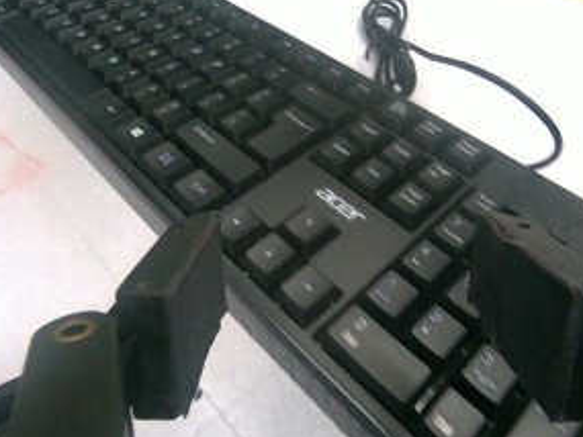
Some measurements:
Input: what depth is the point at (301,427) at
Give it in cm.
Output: 14.1 cm
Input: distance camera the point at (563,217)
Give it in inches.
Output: 6.7 in
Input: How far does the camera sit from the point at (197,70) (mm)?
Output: 236 mm
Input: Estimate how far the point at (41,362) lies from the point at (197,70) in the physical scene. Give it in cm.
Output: 20.1 cm
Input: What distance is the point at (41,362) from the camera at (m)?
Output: 0.061 m
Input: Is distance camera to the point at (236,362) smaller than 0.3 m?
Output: yes
